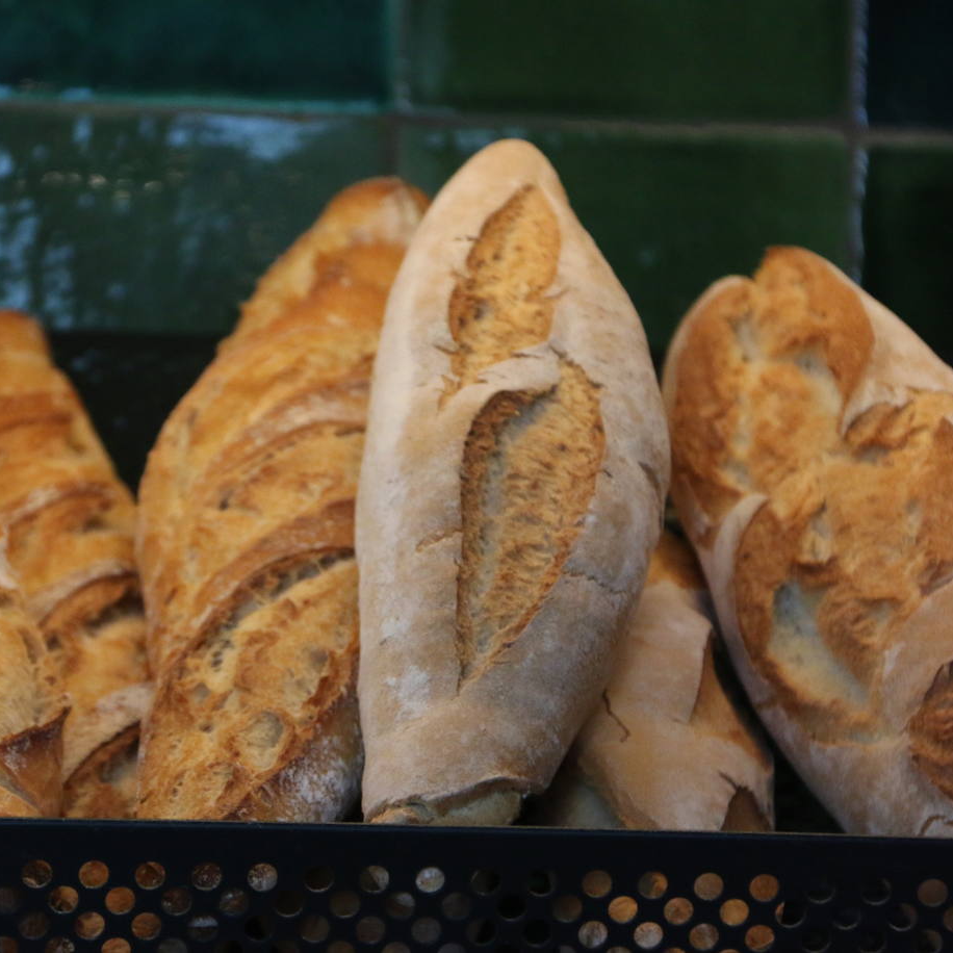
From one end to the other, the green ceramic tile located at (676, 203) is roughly 0.211 metres.
